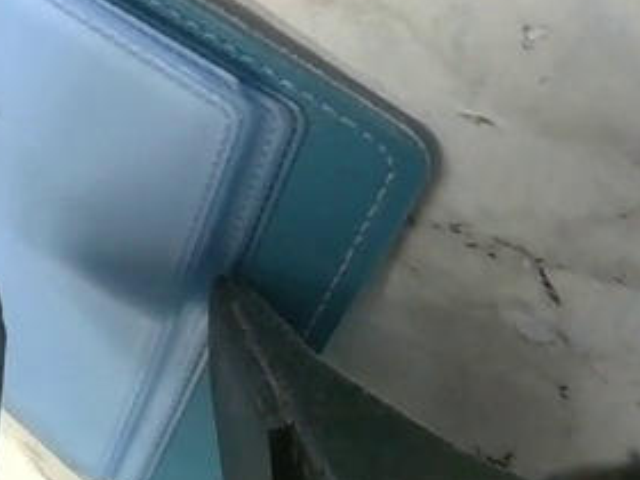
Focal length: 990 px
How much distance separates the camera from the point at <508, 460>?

141 mm

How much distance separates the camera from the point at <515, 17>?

108 mm

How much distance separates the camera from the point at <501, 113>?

115 mm

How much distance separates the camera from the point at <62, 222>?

155 mm

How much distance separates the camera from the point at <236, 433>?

121 mm

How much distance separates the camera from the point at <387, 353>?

144 mm

